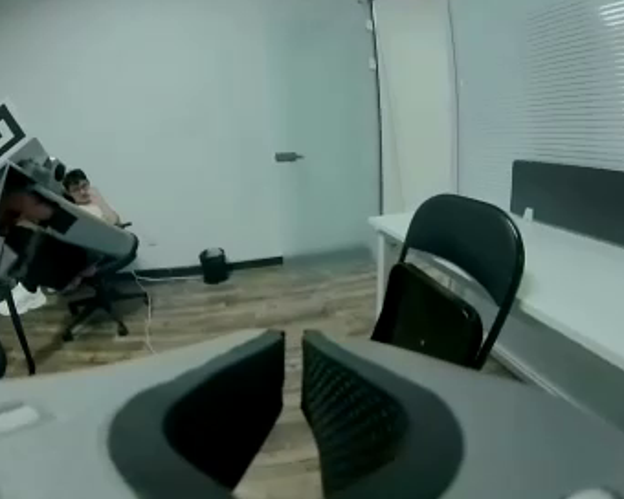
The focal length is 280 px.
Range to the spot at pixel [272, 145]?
206.2 centimetres

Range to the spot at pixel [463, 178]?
136.3 centimetres

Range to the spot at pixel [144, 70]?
167.7 centimetres

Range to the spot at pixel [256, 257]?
242.8 centimetres

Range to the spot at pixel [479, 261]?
64.6 centimetres

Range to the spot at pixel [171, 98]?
181.0 centimetres

